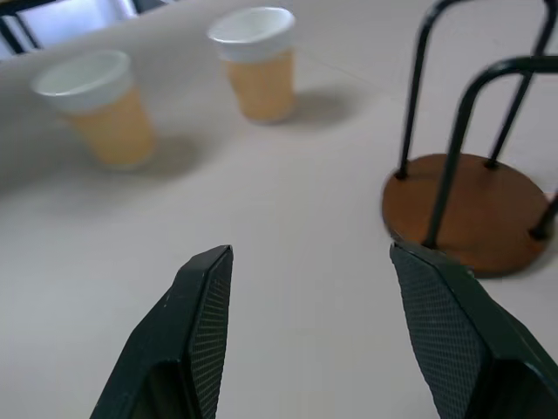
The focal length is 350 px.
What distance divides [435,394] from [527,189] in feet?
0.671

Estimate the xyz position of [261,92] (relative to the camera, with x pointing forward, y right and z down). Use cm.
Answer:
(31.8, -1.1, -10.9)

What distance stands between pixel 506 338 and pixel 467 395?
0.043ft

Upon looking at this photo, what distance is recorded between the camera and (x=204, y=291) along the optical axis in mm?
72

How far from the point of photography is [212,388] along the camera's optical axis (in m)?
0.073

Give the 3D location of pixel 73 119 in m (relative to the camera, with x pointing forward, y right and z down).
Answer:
(0.273, -0.160, -0.073)

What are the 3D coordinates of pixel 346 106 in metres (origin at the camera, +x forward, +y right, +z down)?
(0.323, 0.068, -0.097)

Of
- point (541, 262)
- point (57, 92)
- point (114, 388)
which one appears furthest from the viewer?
point (57, 92)

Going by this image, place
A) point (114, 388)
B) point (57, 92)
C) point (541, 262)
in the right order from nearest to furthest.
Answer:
1. point (114, 388)
2. point (541, 262)
3. point (57, 92)

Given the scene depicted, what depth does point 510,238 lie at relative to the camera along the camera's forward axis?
0.202 meters

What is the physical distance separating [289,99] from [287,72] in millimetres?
27

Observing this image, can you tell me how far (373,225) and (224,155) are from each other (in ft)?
0.464

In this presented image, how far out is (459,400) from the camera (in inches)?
2.59

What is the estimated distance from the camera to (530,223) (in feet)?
0.683

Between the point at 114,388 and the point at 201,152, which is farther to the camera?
the point at 201,152

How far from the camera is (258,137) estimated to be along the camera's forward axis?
0.309 meters

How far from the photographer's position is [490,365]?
59 mm

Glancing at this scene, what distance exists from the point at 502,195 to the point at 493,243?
1.63 inches

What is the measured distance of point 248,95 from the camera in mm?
321

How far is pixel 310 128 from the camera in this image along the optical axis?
1.008ft

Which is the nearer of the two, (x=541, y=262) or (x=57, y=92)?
(x=541, y=262)

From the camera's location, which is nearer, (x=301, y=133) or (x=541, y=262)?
(x=541, y=262)

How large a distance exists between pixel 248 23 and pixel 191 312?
0.978 ft
